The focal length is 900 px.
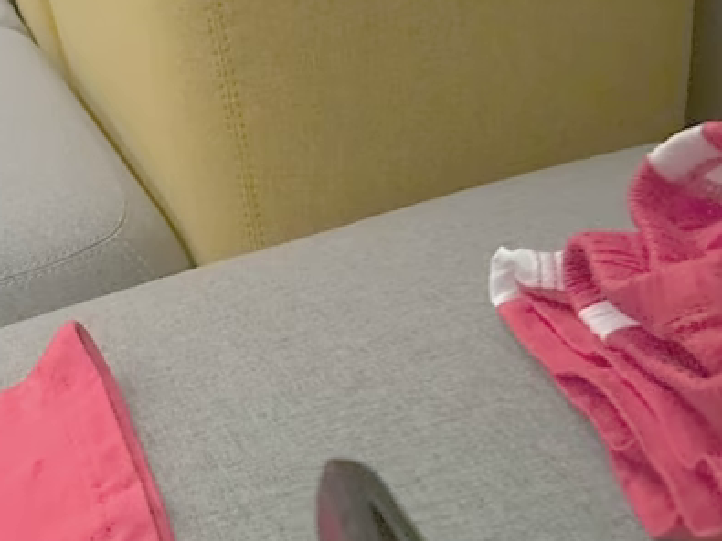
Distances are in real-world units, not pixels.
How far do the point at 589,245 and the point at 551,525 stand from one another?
9.1 cm

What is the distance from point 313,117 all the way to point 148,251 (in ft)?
0.51

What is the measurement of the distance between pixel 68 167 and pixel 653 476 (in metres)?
0.56

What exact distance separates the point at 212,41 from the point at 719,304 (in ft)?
1.17

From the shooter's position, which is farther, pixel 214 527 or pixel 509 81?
pixel 509 81

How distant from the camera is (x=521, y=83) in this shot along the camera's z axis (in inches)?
22.64

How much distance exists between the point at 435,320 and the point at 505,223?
96 mm

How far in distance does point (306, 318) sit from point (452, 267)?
0.210 feet

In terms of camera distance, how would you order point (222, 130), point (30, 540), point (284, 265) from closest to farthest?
1. point (30, 540)
2. point (284, 265)
3. point (222, 130)

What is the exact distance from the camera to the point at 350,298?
0.36 meters

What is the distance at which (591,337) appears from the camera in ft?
0.96

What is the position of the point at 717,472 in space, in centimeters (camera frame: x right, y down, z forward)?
(7.6, 4.5, 21.7)

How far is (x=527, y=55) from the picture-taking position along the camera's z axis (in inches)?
22.45

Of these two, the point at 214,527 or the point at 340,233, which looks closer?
the point at 214,527

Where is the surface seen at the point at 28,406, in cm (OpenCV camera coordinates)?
(-11.5, 4.6, 29.9)

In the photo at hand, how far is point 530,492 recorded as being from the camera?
24.3 centimetres

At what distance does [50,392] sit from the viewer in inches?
11.67

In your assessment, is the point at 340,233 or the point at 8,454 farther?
the point at 340,233

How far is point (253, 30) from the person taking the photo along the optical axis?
51.9 centimetres

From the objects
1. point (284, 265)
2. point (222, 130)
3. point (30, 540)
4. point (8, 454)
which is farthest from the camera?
point (222, 130)

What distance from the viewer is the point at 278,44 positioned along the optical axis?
0.52 meters

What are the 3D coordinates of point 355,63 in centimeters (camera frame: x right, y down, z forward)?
(-0.6, -11.3, 53.7)

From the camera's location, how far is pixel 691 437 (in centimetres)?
23.2
